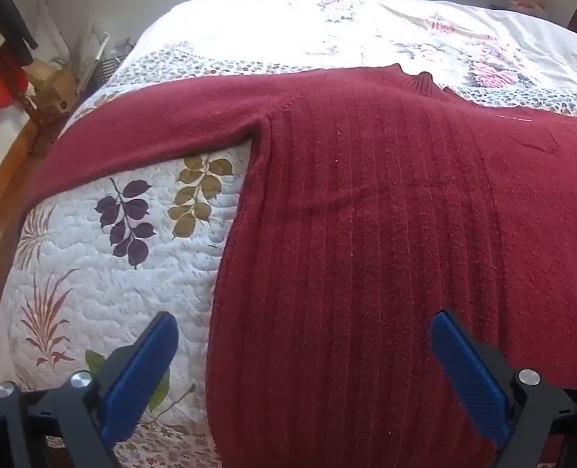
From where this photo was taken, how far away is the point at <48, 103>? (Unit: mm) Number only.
1688

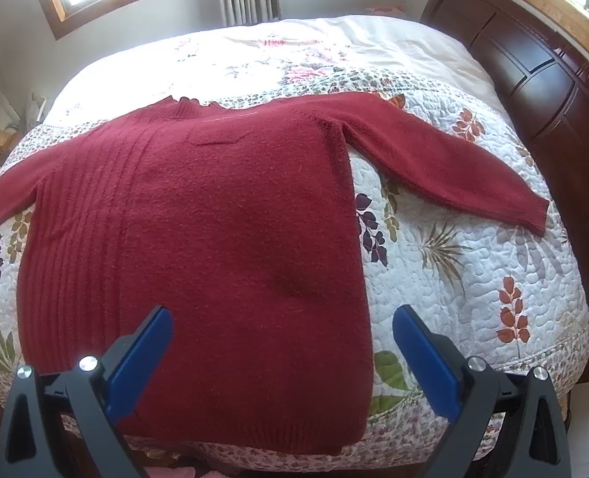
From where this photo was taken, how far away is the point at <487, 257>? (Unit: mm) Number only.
311

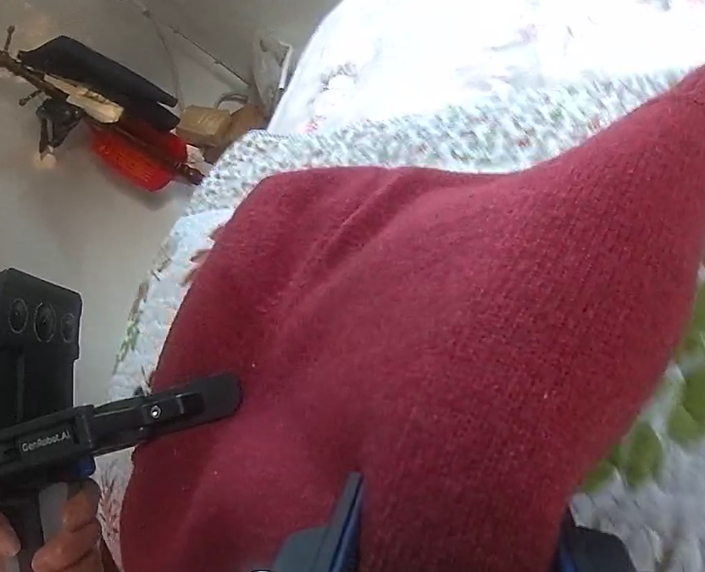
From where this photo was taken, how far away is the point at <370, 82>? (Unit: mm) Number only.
1029

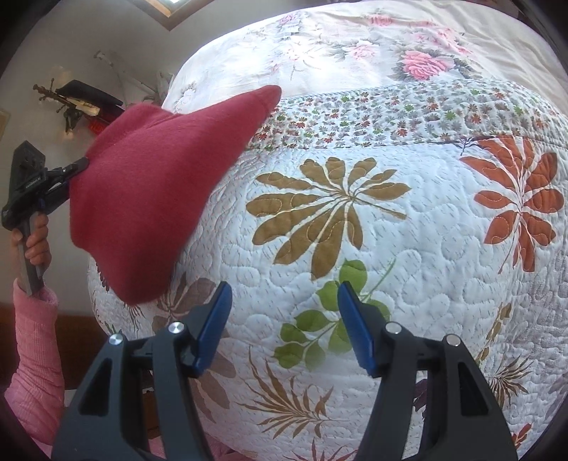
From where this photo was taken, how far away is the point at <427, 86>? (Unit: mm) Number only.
206

